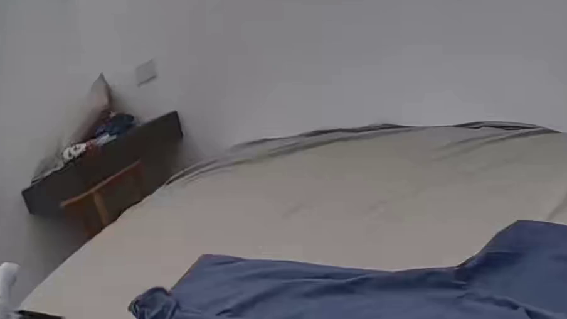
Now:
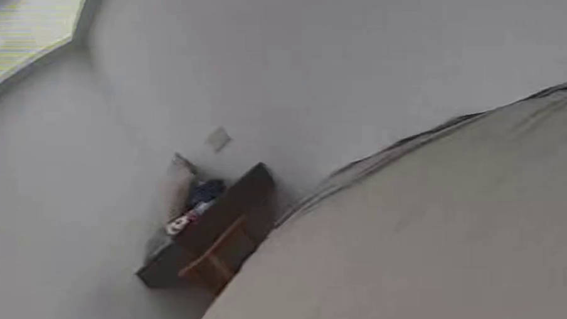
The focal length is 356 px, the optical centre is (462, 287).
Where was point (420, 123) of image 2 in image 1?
[344, 119]
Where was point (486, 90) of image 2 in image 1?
[419, 106]
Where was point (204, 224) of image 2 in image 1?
[100, 158]
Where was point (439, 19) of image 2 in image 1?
[402, 22]
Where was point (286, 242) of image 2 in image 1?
[172, 201]
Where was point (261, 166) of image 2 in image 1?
[175, 115]
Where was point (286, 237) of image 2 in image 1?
[173, 195]
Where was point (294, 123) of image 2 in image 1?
[222, 80]
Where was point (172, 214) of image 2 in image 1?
[73, 138]
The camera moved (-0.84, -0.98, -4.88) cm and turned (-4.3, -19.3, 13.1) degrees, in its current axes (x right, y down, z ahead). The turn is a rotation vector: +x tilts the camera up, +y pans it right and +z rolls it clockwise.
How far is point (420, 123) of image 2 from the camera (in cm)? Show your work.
In image 1: (344, 119)
Lens distortion: too large to triangulate
Depth by eye ≈ 131.5 cm
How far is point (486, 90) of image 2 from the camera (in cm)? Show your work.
In image 1: (419, 106)
Lens distortion: too large to triangulate
Depth by eye ≈ 117.2 cm
